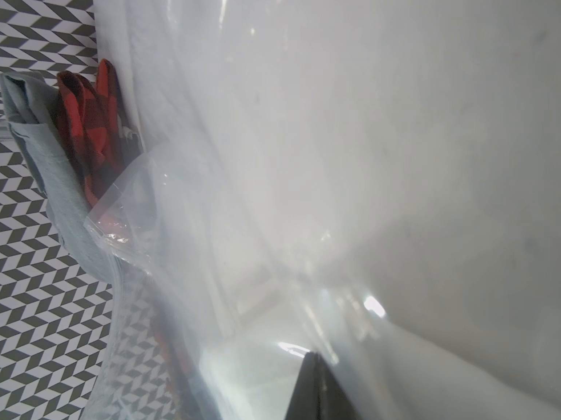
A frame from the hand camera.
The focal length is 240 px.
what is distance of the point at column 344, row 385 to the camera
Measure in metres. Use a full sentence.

The point at column 344, row 385 has a depth from the camera of 0.082 m.

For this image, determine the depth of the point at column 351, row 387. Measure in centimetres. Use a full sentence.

In camera coordinates, the point at column 351, row 387 has a depth of 8.1 cm.

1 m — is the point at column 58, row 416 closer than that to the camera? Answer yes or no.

Yes

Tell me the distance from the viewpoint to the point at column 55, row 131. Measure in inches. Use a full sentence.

The z-distance from the camera to the point at column 55, row 131 is 9.5 in.

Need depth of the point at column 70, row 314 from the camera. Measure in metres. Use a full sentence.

The point at column 70, row 314 is at a depth of 0.551 m.

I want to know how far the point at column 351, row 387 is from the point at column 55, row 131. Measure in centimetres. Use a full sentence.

Going straight from the point at column 351, row 387 to the point at column 55, row 131 covers 31.1 cm.

